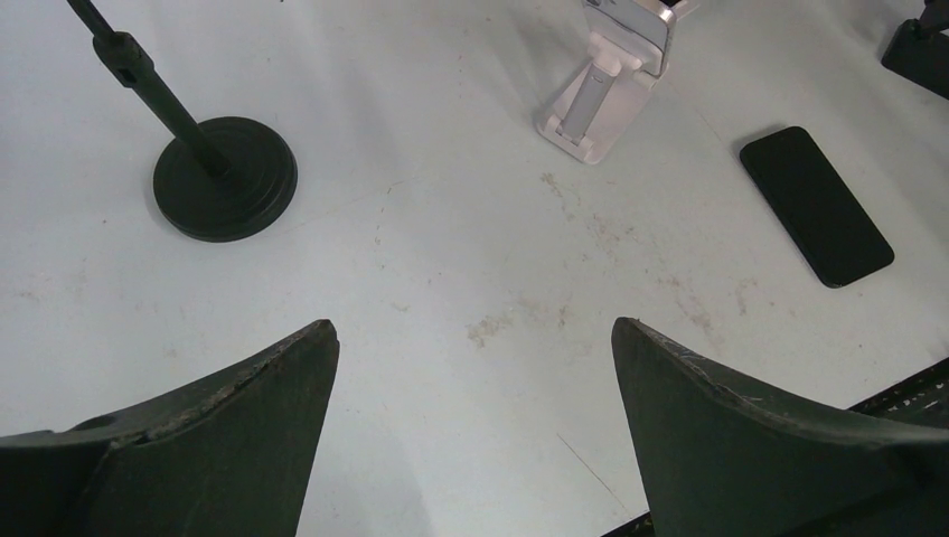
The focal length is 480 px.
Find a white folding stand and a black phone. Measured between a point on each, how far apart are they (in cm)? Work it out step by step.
White folding stand: at (591, 114), depth ≈ 39.2 cm
Black phone: at (821, 215), depth ≈ 41.6 cm
Gap in the image plane ≈ 22.3 cm
Depth gap = 41.6 − 39.2 = 2.4 cm
Straight-line distance = √(gap in the image plane² + depth gap²) = √(22.3² + 2.4²) = 22.4 cm
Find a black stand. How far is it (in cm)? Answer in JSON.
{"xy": [225, 170], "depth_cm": 38.7}
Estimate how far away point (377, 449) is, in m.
0.342
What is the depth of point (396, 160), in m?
0.420
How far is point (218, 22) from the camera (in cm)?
46.0
